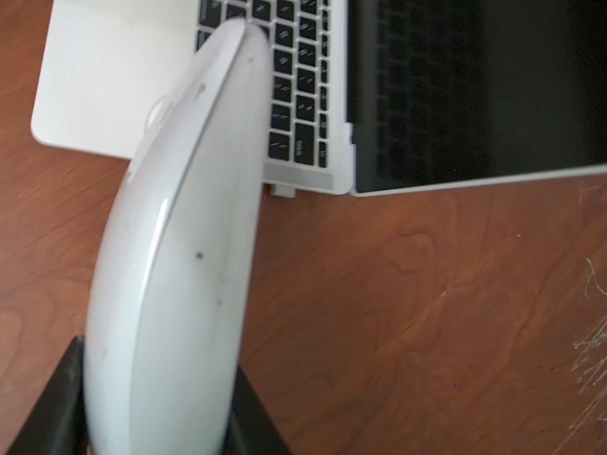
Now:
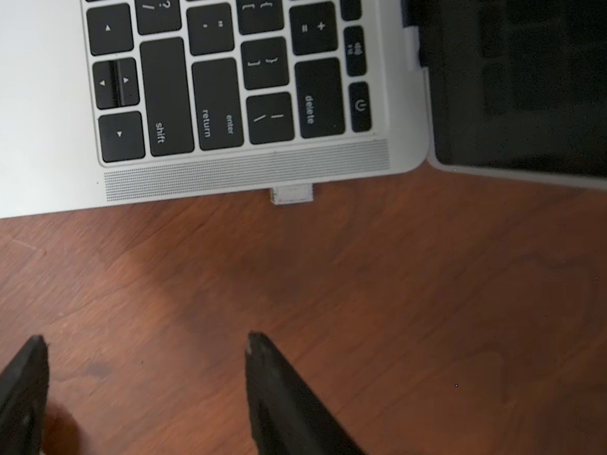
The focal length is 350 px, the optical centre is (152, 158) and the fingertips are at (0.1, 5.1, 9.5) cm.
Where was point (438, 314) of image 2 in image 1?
[346, 287]
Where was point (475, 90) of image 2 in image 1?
[375, 160]
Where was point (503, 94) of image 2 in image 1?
[387, 164]
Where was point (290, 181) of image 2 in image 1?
[284, 183]
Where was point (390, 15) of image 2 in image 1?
[339, 114]
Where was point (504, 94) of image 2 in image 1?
[387, 164]
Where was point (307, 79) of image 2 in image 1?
[299, 132]
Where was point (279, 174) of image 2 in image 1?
[280, 177]
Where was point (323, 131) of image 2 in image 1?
[304, 161]
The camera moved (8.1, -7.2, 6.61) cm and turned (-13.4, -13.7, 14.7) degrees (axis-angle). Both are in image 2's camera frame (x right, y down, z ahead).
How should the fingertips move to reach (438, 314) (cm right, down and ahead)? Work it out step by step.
Same point in image 1: (346, 287)
Lens distortion: small
Without the rotation = (346, 287) rotated by (13.4, 13.7, -14.7) degrees = (483, 145)
Shift in y = 145 - 314 = -169 px
Pixels from centre = 145 - 158 = -13 px
Depth = (focal length * move down - pixels from centre * move ahead) / shift = (350 * (-7.2) - (-13) * 6.61) / (-169) = (-2520 - (-85.93)) / (-169) = -2434.07 / (-169) = 14.4 cm
Right of the camera ~ 11.8 cm
Down from the camera ~ 6.0 cm
From the fingertips = (right, down, depth) - fingertips = (11.8, 6.0, 14.4) - (0.1, 5.1, 9.5) = (11.7, 0.9, 4.9) cm
Between the fingers? no
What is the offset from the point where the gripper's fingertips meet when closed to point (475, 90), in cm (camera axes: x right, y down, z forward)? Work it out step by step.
Same point in image 1: (375, 160)
Lens distortion: small
Without the rotation = (375, 160) rotated by (13.4, 13.7, -14.7) degrees = (512, -18)
Shift in y = -18 - 90 = -108 px
Pixels from centre = -18 - 158 = -176 px
Depth = (focal length * move down - pixels from centre * move ahead) / shift = (350 * (-7.2) - (-176) * 6.61) / (-108) = (-2520 - (-1163.36)) / (-108) = -1356.64 / (-108) = 12.6 cm
Right of the camera ~ 11.7 cm
Down from the camera ~ -2.3 cm
From the fingertips = (right, down, depth) - fingertips = (11.7, -2.3, 12.6) - (0.1, 5.1, 9.5) = (11.6, -7.4, 3.1) cm
Between the fingers? no
